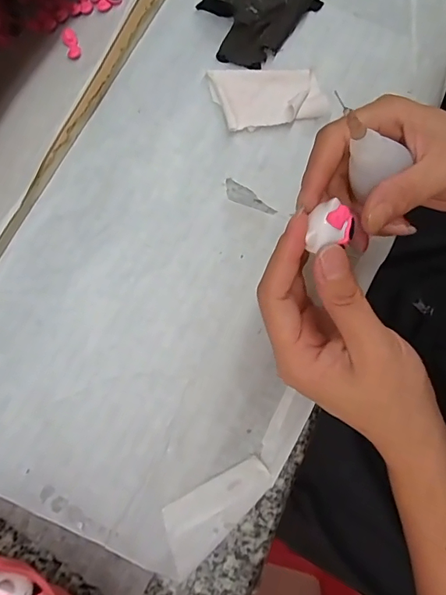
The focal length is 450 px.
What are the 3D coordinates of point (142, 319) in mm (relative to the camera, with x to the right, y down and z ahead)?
(-50, 11, 294)

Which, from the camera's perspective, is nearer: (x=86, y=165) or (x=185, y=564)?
(x=185, y=564)

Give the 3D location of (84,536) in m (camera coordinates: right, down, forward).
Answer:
(-0.074, 0.126, 0.280)

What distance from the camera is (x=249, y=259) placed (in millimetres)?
294

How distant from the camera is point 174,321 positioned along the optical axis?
293 mm

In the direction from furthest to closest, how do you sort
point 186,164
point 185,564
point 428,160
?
point 186,164 → point 185,564 → point 428,160

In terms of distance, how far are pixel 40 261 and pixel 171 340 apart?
0.102 metres

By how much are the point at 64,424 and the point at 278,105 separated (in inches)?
9.75

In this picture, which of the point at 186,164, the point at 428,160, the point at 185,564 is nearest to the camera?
the point at 428,160

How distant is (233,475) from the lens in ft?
0.920

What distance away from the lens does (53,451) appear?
0.290 metres

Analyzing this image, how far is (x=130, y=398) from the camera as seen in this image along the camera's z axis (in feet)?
0.945

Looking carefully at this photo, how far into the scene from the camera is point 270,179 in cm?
30.3

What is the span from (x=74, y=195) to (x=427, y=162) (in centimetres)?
22.6

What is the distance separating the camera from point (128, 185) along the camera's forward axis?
306 mm

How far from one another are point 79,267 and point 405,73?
0.898 ft

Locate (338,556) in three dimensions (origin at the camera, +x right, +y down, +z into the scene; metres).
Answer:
(0.090, 0.192, 0.378)

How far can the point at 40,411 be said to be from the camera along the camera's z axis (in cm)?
29.3

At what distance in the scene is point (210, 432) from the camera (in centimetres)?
28.5

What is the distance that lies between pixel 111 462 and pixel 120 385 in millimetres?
42

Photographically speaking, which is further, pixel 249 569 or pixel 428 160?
pixel 249 569

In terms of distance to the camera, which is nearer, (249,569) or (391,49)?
(249,569)

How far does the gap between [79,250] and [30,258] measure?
0.032m
